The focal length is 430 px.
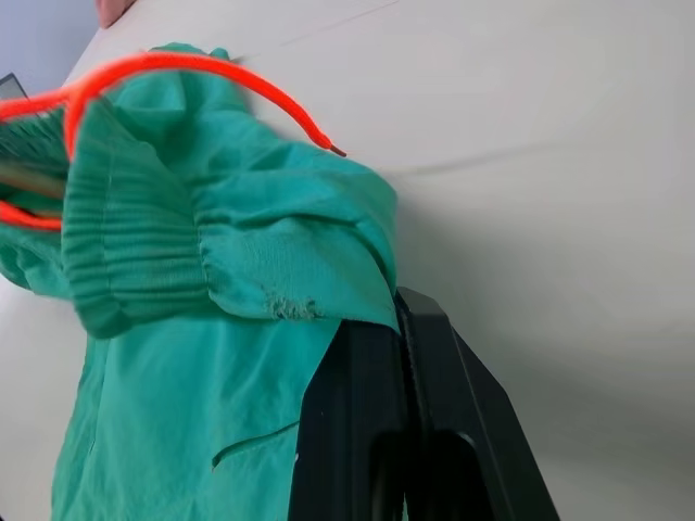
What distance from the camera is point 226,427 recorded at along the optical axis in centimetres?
12.3

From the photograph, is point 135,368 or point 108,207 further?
point 135,368

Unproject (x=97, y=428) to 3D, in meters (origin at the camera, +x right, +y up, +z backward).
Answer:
(-0.103, -0.070, -0.176)

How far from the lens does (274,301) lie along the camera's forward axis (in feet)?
0.266

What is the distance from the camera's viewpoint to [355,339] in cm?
6.8

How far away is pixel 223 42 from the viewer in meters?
0.385

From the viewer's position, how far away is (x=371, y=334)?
0.227ft

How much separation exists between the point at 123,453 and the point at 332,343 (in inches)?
5.12

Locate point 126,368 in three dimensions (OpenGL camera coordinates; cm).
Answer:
(-8.8, -4.4, -17.1)

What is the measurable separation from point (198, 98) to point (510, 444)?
0.727 ft

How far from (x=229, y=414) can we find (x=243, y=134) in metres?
0.112

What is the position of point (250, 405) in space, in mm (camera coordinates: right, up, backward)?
(-26, -40, -119)

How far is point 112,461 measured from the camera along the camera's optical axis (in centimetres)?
15.9

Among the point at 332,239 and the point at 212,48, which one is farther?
the point at 212,48

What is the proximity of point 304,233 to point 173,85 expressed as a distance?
17.5 cm

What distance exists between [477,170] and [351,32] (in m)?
0.162

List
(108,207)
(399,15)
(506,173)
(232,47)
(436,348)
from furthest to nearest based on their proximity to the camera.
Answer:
(232,47) > (399,15) > (506,173) > (108,207) > (436,348)

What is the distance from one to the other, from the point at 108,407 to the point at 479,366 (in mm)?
161

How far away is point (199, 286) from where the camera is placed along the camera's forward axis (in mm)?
103

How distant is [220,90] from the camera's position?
0.233 meters

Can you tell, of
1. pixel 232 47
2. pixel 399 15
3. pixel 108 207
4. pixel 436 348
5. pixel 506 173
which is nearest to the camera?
pixel 436 348

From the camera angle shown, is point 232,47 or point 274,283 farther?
point 232,47

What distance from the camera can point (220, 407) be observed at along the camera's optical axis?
0.412ft
